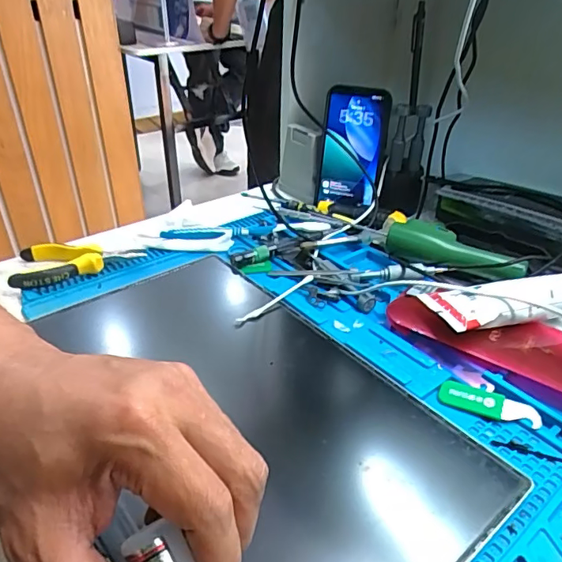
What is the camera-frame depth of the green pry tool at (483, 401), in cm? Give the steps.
Opposite edges: (438, 389), (542, 420)
Actual span across the line of sight ≈ 7.9 cm
Span in the image = √((542 - 438)² + (420 - 389)²) = 109 px
Focal length ≈ 510 px
Depth = focal length · actual span / span in the image = 510 · 7.9 / 109 = 37.0 cm
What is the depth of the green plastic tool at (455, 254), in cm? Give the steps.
Opposite edges: (385, 233), (527, 266)
Actual span across the line of sight ≈ 14.2 cm
Span in the image = √((527 - 385)² + (266 - 233)²) = 146 px
Depth = focal length · actual span / span in the image = 510 · 14.2 / 146 = 49.6 cm
